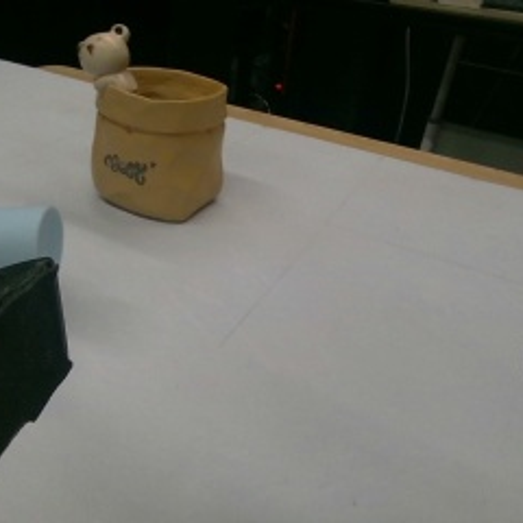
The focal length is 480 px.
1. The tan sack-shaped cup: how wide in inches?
3.0
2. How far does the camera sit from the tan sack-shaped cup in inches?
10.7
